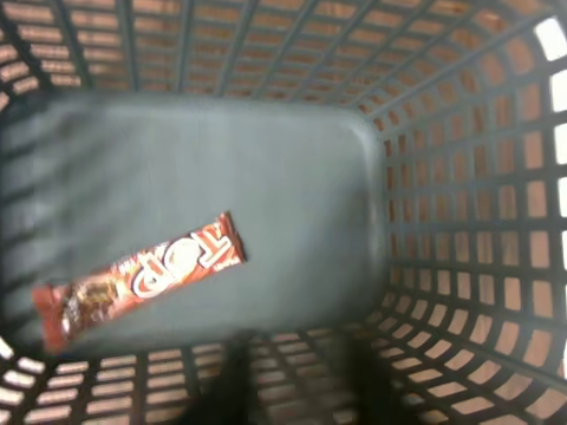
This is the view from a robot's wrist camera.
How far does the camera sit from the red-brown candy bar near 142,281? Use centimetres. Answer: It's 35.0 cm away.
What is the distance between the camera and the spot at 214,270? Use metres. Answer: The spot at 214,270 sits about 0.371 m away.
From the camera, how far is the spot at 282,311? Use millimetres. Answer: Close to 389 mm.
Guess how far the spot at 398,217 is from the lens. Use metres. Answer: It's roughly 0.406 m from the lens.
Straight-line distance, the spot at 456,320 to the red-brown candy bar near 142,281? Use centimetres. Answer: Estimated: 28.2 cm.
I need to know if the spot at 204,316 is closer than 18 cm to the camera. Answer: no
